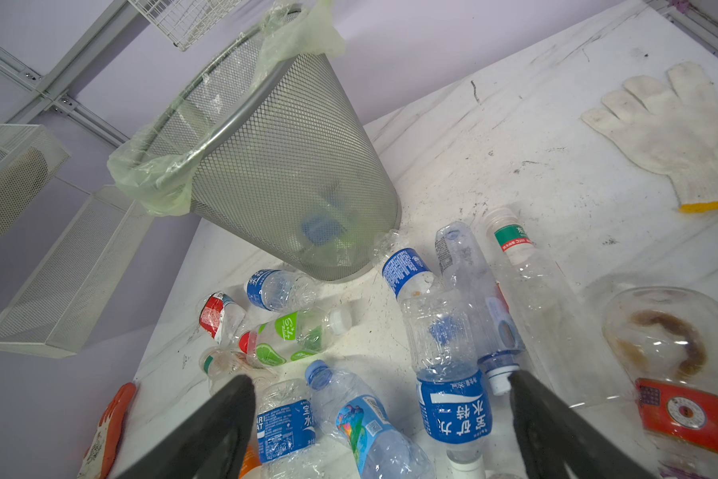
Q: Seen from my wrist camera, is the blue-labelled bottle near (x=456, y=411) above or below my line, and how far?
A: Down 147 millimetres.
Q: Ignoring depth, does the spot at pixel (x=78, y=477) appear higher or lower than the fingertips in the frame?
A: Lower.
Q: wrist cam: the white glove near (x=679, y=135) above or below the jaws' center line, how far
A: Up 40 millimetres.
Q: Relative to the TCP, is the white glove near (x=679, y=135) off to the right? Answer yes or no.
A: Yes.
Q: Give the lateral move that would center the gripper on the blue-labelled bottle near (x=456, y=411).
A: Right 69 millimetres.
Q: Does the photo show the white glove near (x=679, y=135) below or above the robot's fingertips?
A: Above.
